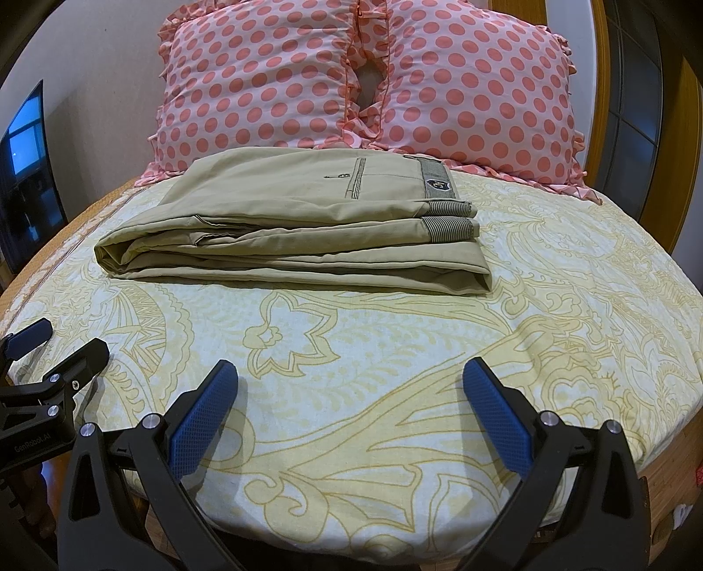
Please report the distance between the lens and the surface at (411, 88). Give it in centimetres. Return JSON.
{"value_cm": 34.4}

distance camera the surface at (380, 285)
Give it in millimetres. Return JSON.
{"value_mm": 166}

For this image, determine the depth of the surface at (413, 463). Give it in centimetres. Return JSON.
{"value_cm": 8.9}

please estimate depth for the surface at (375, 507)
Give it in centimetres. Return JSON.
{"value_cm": 7.5}

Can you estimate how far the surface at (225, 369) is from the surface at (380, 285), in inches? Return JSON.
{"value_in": 4.0}

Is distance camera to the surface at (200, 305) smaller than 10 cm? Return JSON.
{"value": false}

